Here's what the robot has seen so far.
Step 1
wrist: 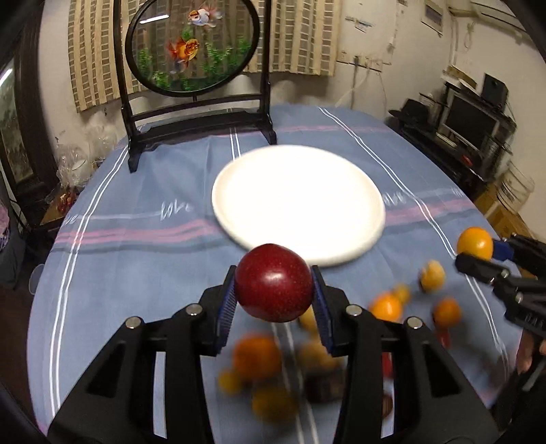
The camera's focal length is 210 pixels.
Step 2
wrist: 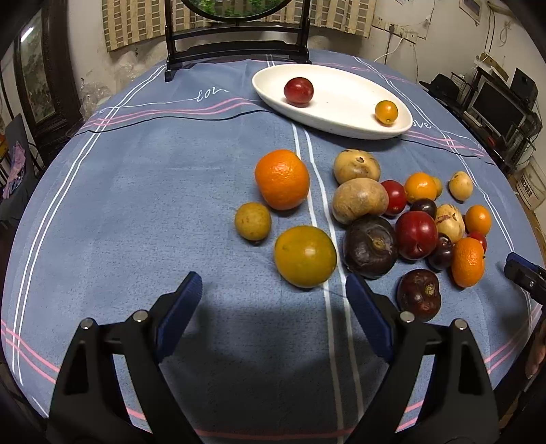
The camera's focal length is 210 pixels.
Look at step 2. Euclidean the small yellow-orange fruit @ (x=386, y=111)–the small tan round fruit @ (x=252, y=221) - 25.8 cm
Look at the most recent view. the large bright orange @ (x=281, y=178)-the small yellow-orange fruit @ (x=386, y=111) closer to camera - the large bright orange
